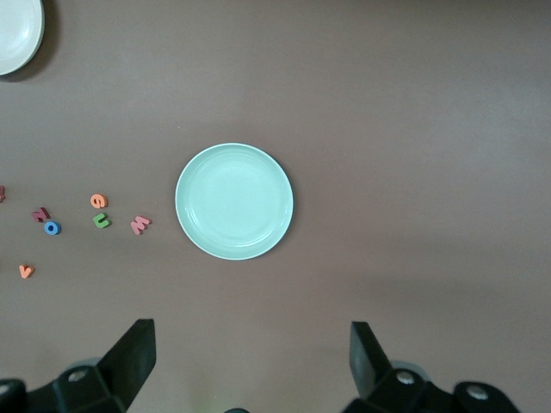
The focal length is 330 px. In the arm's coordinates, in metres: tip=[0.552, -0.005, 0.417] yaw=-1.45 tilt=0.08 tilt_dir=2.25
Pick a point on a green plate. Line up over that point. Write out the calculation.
Green plate: at (234, 194)
Where the gripper would land: (285, 205)
Offset right in the image ~ -0.087 m
Offset up in the image ~ 0.019 m
Image right, in the arm's axes = (cos(yaw), sin(yaw)) = (cos(-1.45), sin(-1.45)) = (0.121, -0.993)
Image up, in the arm's axes = (-sin(yaw), cos(yaw)) = (0.993, 0.121)
Move = offset right * image right + offset up * image up = -0.087 * (0.121, -0.993) + 0.019 * (0.993, 0.121) = (0.008, 0.089) m
Target = tip + move = (0.552, -0.005) + (0.008, 0.089) = (0.560, 0.084) m
Length of the move = sqrt(0.008**2 + 0.089**2) = 0.089 m
Lined up already (within 0.02 m)? 0.089 >= 0.02, so no
